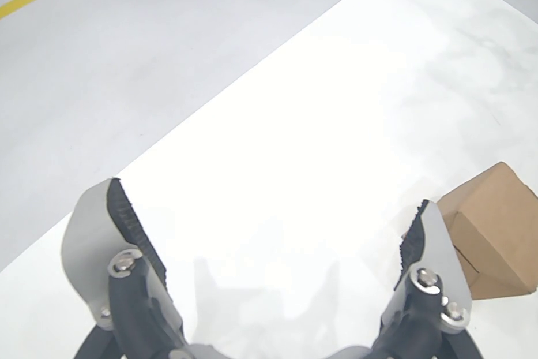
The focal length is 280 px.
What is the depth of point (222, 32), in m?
1.271
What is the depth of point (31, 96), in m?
0.999
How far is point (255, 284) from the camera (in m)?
0.241
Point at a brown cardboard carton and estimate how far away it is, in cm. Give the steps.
Pixel: (506, 239)
Edge pixels: (485, 171), (530, 292)
Size in pixels = sqrt((530 - 485)^2 + (292 - 171)^2) = 129 px
Actual size: about 10.0 cm
Distance from the camera = focal length * actual size / size in pixels = 280 * 10.0 / 129 = 21.7 cm
